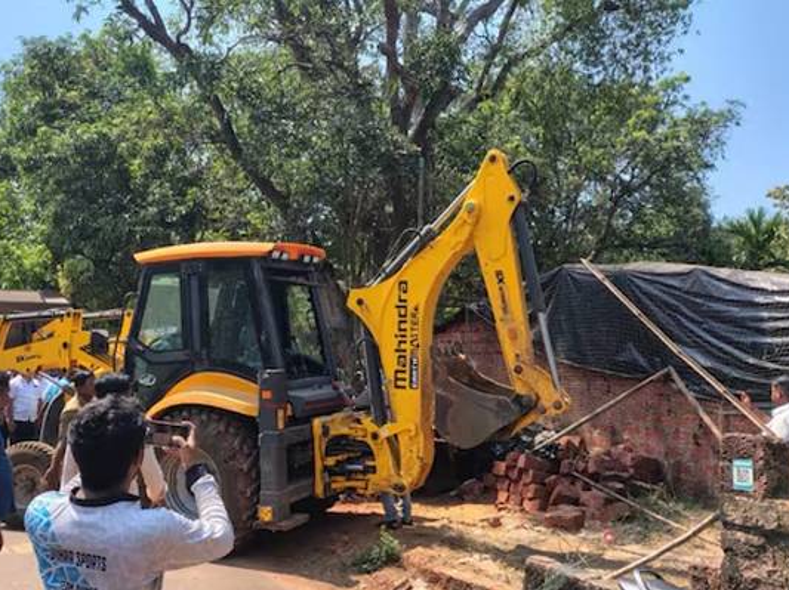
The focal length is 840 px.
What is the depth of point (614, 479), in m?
8.906
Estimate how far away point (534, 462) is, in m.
8.852
